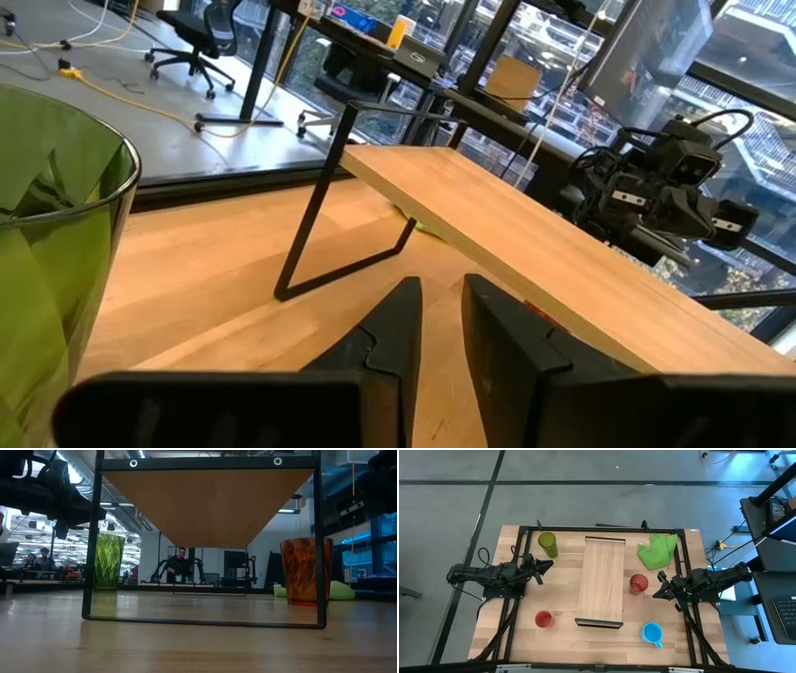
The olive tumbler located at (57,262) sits 11.7 cm from the camera.
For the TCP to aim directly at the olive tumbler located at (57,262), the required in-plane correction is 11.1 cm to the left and 0.6 cm up.
